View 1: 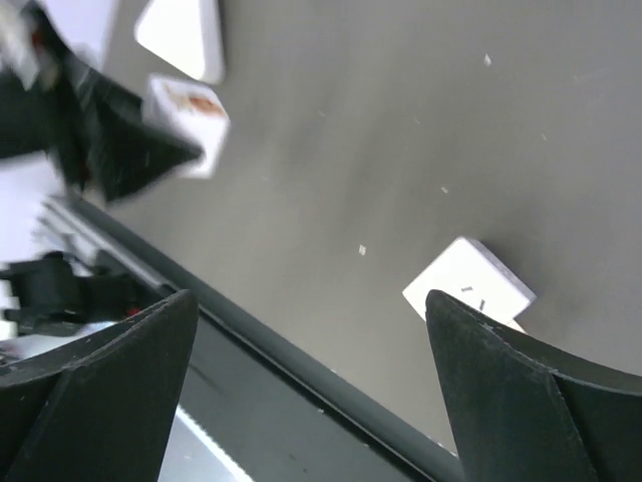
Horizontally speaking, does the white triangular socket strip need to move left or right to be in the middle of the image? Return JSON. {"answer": "right"}
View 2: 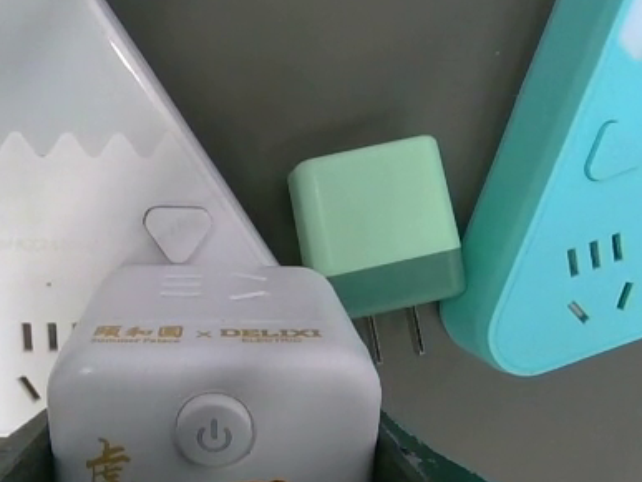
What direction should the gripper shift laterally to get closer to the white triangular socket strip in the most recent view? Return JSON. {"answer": "left"}
